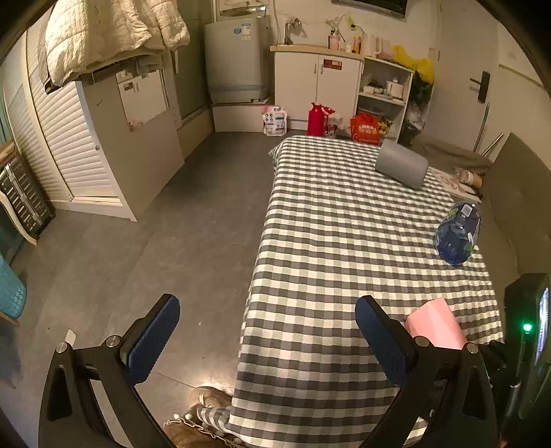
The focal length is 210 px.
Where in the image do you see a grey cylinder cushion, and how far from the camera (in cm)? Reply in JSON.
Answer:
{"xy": [401, 167], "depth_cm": 33.1}

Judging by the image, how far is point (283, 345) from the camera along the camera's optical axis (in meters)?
0.19

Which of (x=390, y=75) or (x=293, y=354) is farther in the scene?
(x=390, y=75)

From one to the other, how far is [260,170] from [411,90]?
1643 mm

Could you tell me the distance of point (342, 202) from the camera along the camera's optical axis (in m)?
0.32

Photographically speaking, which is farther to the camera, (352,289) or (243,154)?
(243,154)

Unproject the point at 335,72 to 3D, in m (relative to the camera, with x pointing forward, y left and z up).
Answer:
(1.280, -0.547, 1.332)

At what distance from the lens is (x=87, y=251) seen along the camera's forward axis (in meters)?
0.88

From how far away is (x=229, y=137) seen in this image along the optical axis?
168.9cm

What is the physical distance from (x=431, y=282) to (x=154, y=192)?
1.34m

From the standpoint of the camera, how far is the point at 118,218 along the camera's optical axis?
105.0 centimetres

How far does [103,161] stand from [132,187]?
23.8 cm

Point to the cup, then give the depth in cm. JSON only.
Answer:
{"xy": [434, 326], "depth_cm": 14.7}

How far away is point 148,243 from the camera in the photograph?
928mm

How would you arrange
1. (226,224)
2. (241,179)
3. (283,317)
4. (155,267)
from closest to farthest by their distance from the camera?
(283,317)
(155,267)
(226,224)
(241,179)

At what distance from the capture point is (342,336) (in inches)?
7.46

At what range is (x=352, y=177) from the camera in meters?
0.37

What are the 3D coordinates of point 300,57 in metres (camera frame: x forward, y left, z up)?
(1.243, -0.262, 1.439)

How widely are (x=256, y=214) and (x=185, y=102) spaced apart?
1.11 m
